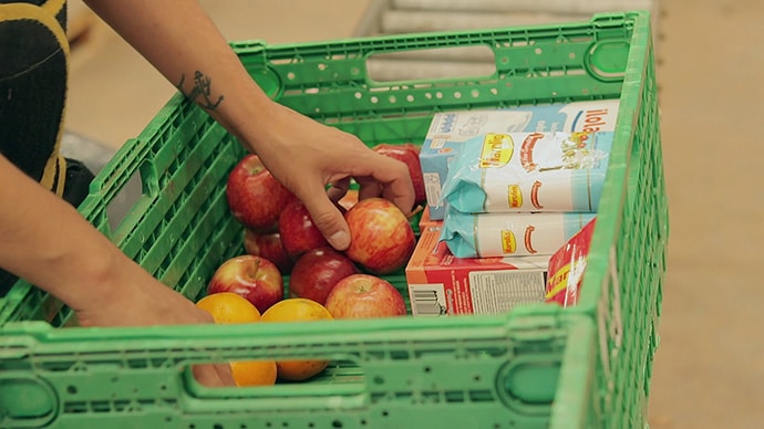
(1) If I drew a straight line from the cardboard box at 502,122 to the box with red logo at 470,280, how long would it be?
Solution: roughly 20 centimetres
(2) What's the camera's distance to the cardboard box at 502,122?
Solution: roughly 173 centimetres
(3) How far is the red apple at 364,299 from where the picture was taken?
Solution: roughly 164 centimetres
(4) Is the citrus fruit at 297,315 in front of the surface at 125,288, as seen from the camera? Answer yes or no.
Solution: no
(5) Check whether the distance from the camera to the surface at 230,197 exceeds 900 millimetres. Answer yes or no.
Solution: yes
